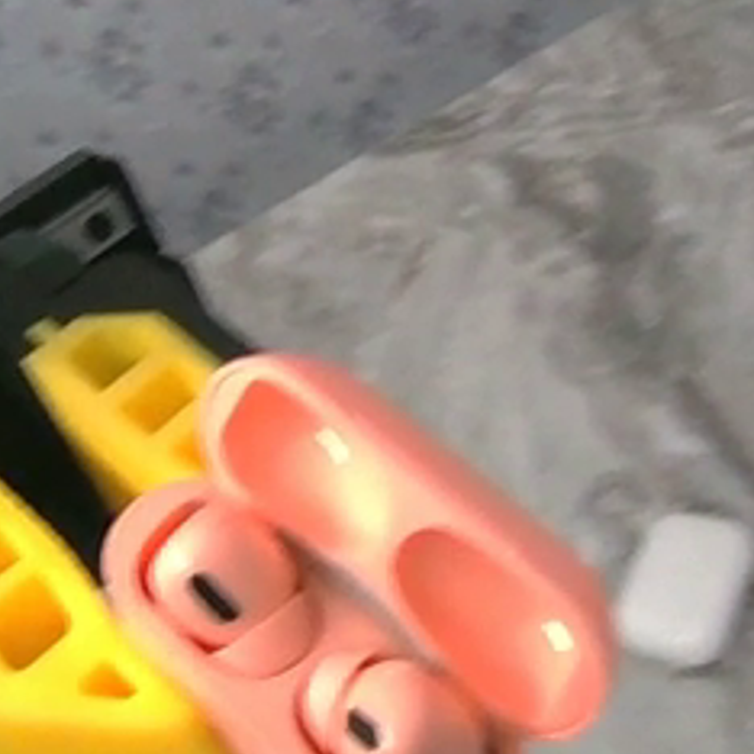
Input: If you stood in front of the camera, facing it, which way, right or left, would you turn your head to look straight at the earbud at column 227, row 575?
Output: Right
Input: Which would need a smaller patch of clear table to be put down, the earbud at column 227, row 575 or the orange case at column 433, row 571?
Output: The earbud
